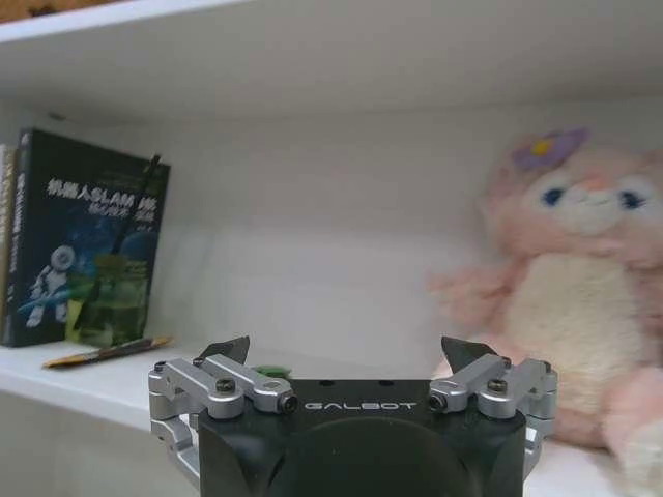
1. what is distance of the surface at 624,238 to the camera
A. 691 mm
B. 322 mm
B
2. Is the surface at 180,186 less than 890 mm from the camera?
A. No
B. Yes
B
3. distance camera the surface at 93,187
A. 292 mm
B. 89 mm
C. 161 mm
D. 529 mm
D
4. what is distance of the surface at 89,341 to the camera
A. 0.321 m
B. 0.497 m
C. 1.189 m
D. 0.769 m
B
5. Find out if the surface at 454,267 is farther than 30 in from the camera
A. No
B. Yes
A
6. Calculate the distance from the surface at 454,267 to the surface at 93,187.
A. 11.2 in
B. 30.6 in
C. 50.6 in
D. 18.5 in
D
